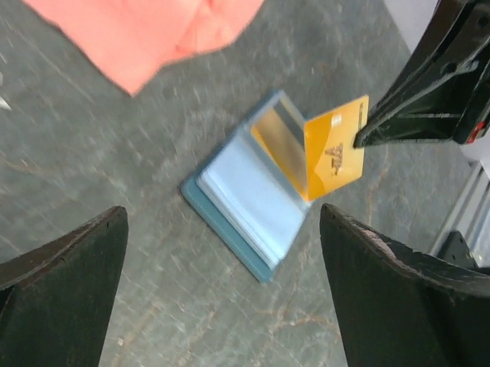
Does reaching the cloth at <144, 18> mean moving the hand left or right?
Easy: left.
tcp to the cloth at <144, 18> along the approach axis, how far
Approx. 17.0 centimeters.
